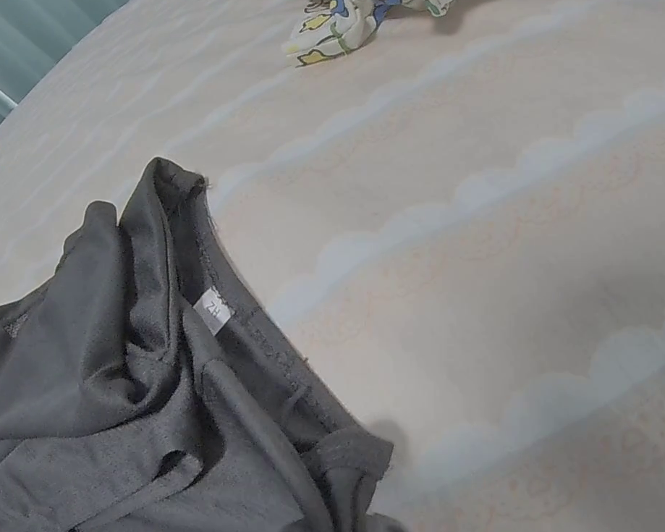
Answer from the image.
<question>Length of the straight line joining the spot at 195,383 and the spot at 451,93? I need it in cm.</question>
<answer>16 cm.</answer>
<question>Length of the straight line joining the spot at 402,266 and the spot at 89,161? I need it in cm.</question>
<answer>32 cm.</answer>
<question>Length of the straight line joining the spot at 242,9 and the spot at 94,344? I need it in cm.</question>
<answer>36 cm.</answer>
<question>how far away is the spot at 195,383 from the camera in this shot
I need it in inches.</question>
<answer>5 in.</answer>
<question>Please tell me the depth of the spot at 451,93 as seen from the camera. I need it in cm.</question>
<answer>16 cm.</answer>
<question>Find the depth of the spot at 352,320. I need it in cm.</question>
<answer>13 cm.</answer>
